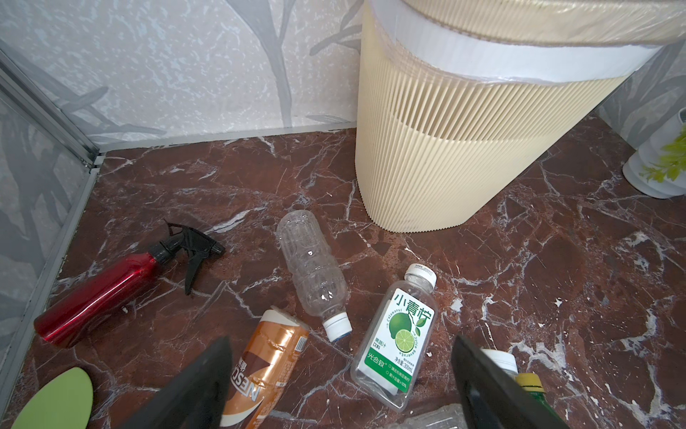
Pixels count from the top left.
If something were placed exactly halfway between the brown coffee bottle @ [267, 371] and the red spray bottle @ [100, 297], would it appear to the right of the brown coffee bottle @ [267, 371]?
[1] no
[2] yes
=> 1
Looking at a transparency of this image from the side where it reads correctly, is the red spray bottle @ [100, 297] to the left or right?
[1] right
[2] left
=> 2
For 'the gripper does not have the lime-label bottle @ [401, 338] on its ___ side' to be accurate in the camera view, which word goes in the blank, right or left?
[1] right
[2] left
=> 2
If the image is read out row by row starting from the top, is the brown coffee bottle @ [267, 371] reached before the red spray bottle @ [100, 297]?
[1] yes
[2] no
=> 2
